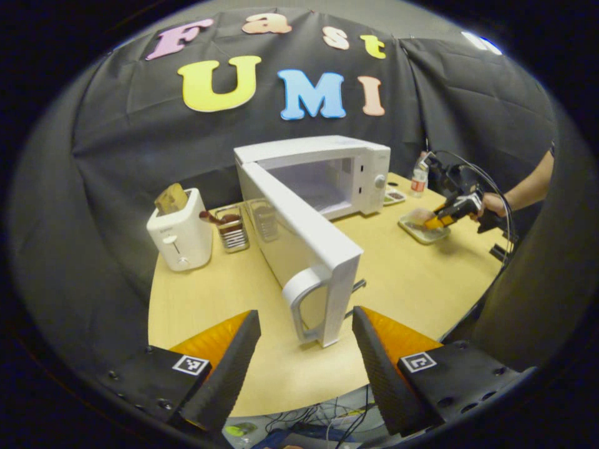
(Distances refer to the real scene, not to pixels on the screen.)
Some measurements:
How long would a straight line from the spot at pixel (x=327, y=304) to the spot at pixel (x=378, y=303) be? A rough figure will do.
=> 248 mm
At which pixel can you see the door, and how far away, in mm? If something is missing from the image, reply null.
=> (x=305, y=240), 199 mm
